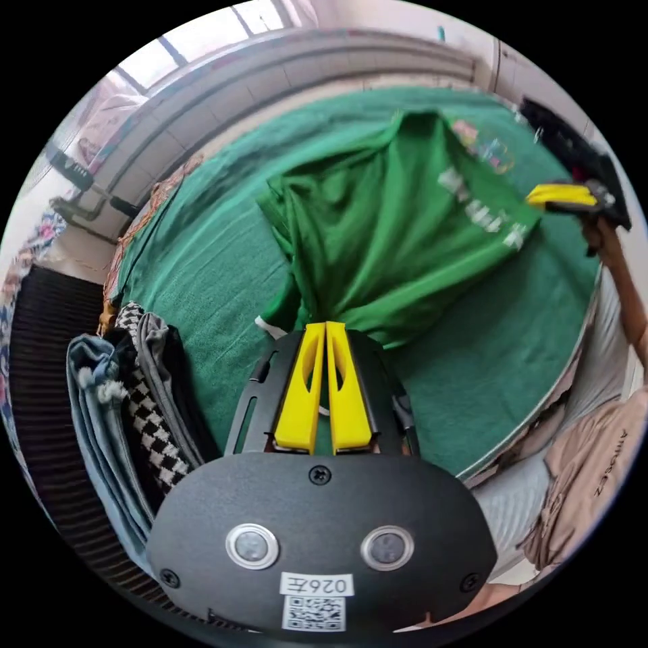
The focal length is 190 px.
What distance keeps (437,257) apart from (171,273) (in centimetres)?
60.7

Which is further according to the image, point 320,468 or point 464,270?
point 464,270

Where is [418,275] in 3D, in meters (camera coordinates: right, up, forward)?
(0.134, 0.079, 0.249)

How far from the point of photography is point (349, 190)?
0.926 ft

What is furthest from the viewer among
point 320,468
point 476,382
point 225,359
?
point 225,359

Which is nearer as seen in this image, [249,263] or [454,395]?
[454,395]

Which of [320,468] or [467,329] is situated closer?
[320,468]

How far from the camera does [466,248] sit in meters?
0.23

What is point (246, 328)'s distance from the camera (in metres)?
0.32

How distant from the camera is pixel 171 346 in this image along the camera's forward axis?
11.95 inches

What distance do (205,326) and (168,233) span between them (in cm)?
38.7

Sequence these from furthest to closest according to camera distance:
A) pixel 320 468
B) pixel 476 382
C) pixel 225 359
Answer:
pixel 225 359 → pixel 476 382 → pixel 320 468

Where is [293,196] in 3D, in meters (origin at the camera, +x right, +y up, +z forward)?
(-0.055, 0.228, 0.275)

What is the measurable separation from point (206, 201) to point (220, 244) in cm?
21.2

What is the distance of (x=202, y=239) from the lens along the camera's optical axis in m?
0.38

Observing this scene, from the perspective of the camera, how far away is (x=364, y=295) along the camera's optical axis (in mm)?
260

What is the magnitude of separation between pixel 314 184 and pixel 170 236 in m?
0.48

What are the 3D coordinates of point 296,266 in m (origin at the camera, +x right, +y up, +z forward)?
(-0.040, 0.086, 0.247)

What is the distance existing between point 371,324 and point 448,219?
226 millimetres

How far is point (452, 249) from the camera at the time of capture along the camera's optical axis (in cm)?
23.9

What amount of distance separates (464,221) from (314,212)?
25.6 cm

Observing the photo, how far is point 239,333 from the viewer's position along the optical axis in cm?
31.9

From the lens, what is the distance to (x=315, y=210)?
290 millimetres
